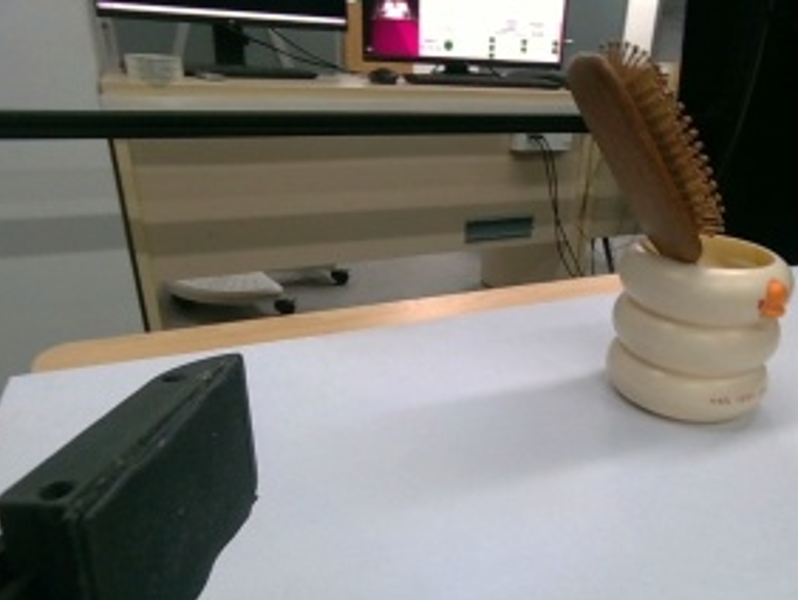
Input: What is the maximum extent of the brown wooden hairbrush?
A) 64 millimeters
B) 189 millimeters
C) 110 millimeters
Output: C
